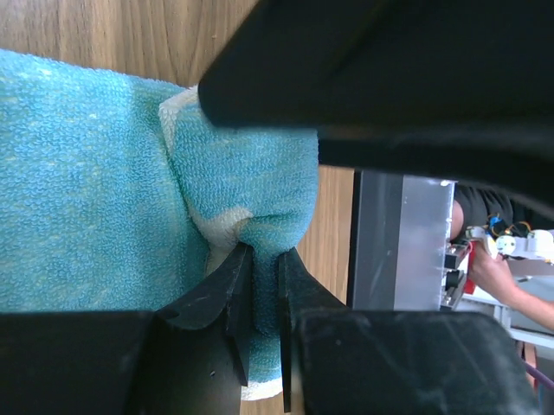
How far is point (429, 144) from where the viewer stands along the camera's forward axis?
0.12 metres

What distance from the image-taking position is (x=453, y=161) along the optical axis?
12.2cm

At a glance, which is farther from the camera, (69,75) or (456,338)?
(69,75)

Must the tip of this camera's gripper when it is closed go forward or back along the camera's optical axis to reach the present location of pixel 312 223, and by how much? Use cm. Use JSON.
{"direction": "forward", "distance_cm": 8.4}

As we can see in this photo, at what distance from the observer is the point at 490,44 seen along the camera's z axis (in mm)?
52

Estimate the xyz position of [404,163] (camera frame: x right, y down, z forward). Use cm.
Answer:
(4.8, -1.9, 13.1)

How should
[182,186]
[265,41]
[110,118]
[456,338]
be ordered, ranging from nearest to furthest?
[456,338] < [265,41] < [110,118] < [182,186]

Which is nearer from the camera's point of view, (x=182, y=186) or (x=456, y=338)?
(x=456, y=338)

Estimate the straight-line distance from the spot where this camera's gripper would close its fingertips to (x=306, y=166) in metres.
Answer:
0.04

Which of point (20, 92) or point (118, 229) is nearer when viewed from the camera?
point (20, 92)

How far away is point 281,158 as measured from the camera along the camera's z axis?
12.0 cm

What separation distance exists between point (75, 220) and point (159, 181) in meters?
0.03

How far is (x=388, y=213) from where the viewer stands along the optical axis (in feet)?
1.21

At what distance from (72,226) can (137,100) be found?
4.4 centimetres

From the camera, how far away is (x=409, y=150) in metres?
0.13

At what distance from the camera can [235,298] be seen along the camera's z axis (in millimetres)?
88

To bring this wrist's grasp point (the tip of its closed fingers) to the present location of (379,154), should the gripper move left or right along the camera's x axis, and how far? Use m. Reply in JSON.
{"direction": "right", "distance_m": 0.046}

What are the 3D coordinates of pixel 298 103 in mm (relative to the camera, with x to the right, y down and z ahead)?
(4, -23, 70)

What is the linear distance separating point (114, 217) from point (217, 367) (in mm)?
66

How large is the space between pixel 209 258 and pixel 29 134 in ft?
0.25

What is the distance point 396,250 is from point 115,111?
0.37 meters

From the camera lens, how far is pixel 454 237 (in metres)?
0.86

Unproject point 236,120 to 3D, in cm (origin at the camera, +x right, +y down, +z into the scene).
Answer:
(-1.0, -2.1, 7.9)

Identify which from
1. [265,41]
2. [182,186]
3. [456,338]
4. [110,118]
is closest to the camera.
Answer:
[456,338]

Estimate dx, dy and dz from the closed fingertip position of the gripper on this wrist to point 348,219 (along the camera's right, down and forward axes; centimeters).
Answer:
(6.4, -1.0, 13.8)

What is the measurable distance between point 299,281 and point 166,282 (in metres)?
0.06

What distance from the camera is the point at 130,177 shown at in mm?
111
